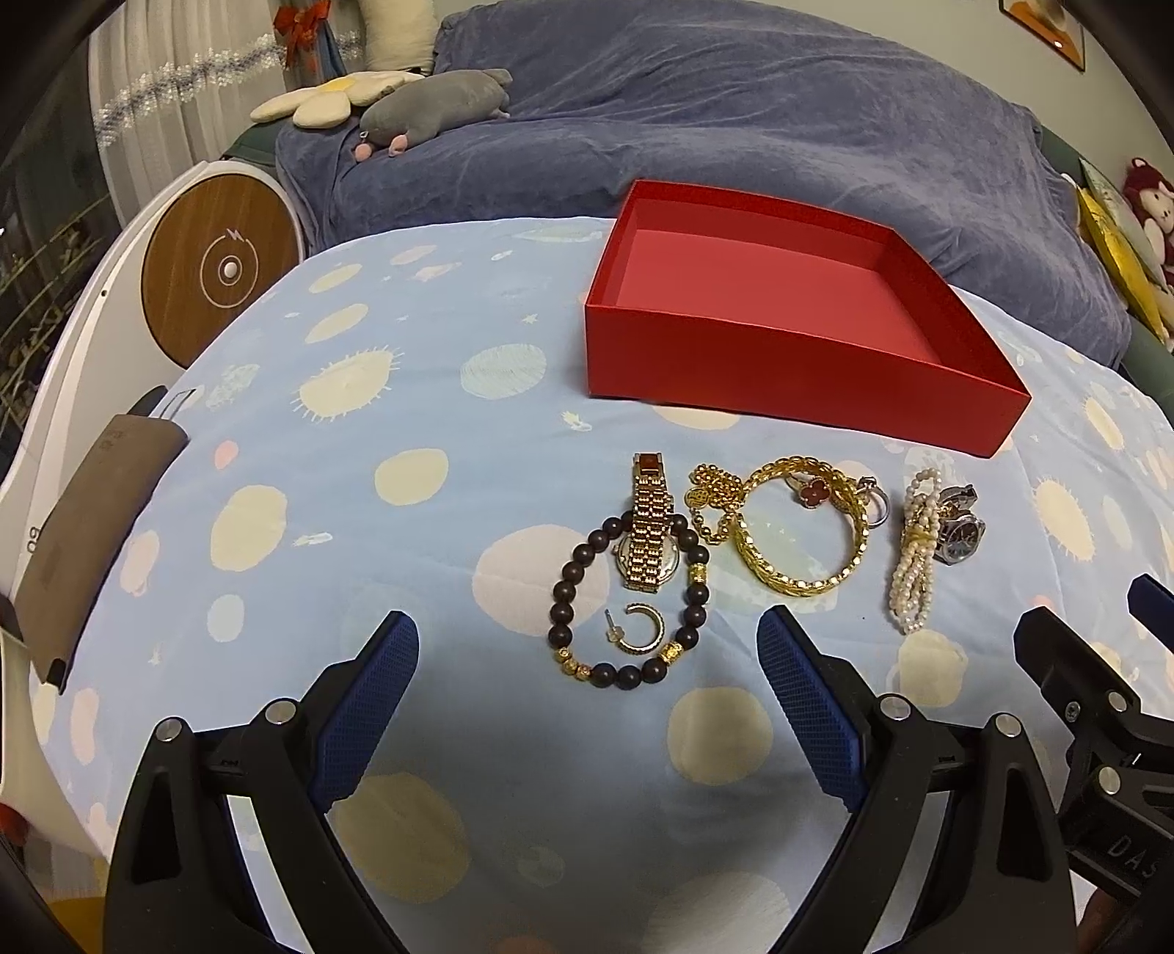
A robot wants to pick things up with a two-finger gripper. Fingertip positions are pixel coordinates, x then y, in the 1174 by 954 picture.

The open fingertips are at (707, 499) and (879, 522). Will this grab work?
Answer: Yes

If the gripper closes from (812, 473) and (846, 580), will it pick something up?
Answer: No

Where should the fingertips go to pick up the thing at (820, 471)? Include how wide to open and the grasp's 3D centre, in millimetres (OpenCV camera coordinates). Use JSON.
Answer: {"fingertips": [[825, 538], [878, 574]], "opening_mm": 27, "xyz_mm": [102, 24, 155]}

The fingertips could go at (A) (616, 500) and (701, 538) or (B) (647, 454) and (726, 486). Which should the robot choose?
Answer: A

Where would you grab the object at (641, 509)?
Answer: [[602, 529], [698, 535]]

